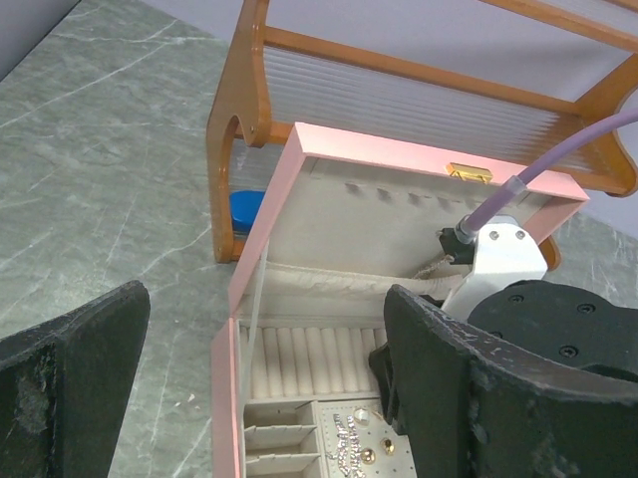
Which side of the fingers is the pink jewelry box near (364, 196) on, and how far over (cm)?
6.0 centimeters right

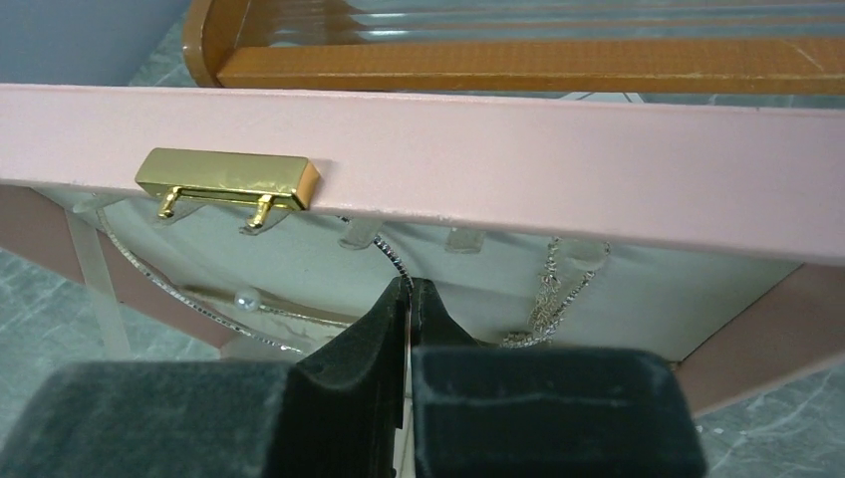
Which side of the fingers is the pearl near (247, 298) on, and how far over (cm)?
7.4 centimeters left

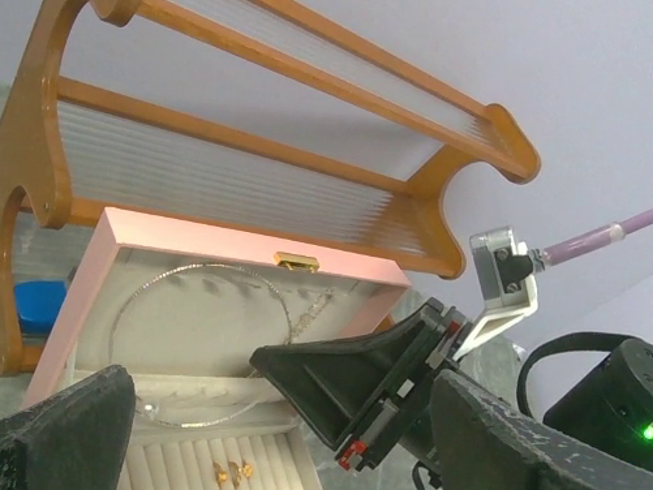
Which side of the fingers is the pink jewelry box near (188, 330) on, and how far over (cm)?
7.2 centimeters left

